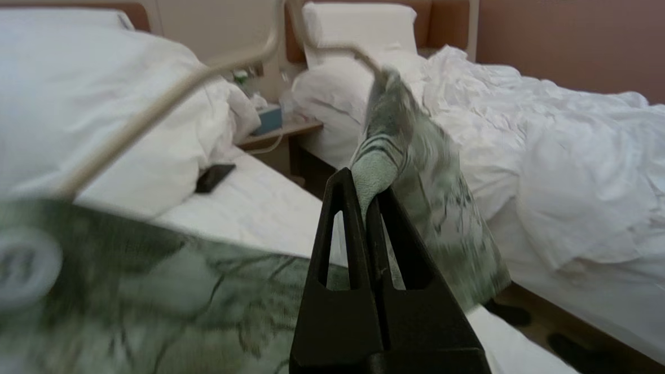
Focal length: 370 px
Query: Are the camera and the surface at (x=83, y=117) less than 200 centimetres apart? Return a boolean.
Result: True
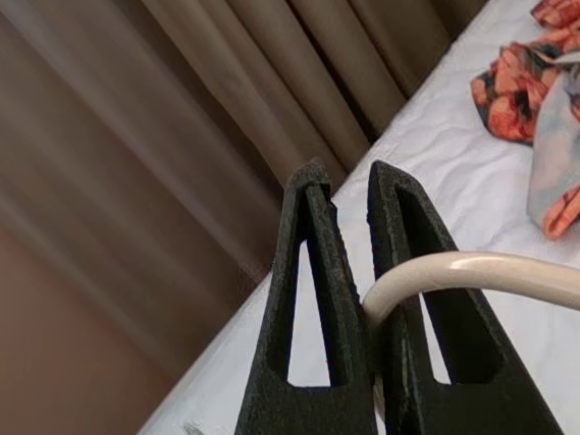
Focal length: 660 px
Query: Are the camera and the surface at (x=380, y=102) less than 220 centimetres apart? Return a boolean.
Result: True
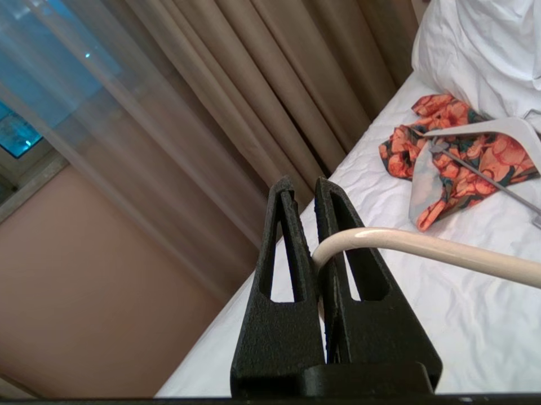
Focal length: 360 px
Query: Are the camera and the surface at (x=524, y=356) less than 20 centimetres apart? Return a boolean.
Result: False
